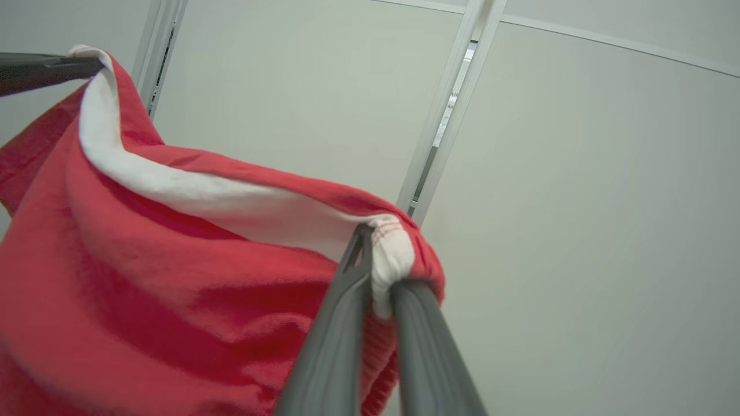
### Camera distance of pixel [609, 393]?
approx. 23.4 inches

### what depth is pixel [503, 259] at
approx. 26.4 inches

### What's the distance from my viewpoint to pixel [438, 92]?
approx. 29.0 inches

### Tell me how far into the scene pixel [521, 105] sits, measured from the camera.
approx. 26.4 inches

### What distance is there between pixel [438, 92] and pixel [663, 110]?
approx. 18.9 inches

### i need the depth for pixel [444, 16]
approx. 28.8 inches

